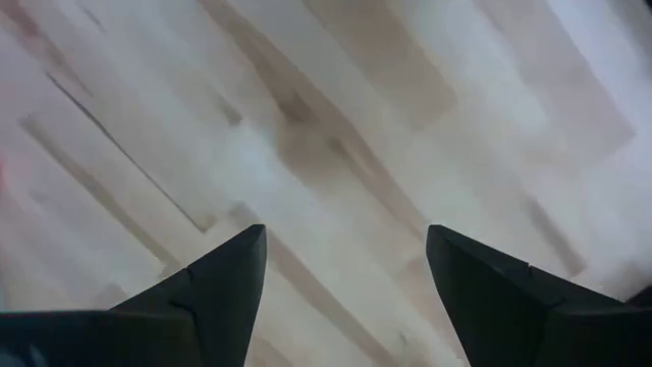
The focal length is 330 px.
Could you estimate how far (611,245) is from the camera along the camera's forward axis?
27.3 centimetres

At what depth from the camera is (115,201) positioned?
10.32 inches

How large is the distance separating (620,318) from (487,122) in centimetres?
23.1

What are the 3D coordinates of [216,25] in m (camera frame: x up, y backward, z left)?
(0.113, -0.237, 0.078)

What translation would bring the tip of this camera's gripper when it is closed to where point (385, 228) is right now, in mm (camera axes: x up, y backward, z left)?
(-19, -160, -38)

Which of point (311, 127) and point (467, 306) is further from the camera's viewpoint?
point (311, 127)

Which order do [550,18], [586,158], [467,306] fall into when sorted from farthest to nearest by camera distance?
[586,158], [550,18], [467,306]

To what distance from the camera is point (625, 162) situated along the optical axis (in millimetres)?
260

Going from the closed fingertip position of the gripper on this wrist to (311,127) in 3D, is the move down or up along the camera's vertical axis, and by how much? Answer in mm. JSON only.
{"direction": "up", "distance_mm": 60}

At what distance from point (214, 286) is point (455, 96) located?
236mm

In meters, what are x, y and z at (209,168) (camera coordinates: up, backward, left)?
(0.011, -0.258, 0.090)

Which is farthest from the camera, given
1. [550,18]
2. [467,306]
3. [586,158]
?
[586,158]

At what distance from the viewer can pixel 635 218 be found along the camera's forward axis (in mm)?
269

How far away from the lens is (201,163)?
25.7 centimetres

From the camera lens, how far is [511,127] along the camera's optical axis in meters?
0.25

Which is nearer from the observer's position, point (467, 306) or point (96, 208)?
point (467, 306)

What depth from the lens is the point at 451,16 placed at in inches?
9.35

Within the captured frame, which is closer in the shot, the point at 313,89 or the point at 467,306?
the point at 467,306

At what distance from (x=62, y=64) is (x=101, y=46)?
0.108 feet

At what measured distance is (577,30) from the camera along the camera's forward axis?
241mm

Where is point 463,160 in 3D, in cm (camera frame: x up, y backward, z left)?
(1.7, -25.9, -10.8)

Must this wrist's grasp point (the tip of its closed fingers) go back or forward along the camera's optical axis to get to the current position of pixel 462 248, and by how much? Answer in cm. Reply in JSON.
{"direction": "back", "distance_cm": 2.2}

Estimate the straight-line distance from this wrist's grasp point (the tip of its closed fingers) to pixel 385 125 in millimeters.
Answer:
160

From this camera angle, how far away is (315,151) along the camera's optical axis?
25.6 cm

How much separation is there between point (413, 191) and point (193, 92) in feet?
0.60

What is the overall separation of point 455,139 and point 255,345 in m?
0.24

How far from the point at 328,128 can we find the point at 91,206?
0.653 feet
